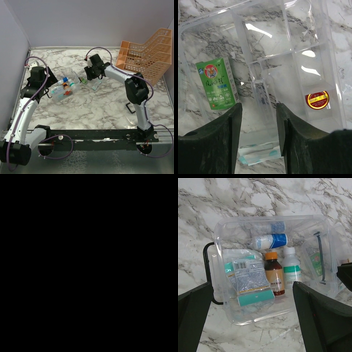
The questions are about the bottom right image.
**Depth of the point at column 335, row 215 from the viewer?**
about 44.3cm

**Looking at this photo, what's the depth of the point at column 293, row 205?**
about 39.1cm

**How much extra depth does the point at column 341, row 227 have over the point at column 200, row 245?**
about 14.3cm

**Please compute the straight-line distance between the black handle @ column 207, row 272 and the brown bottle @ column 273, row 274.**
about 14.2cm

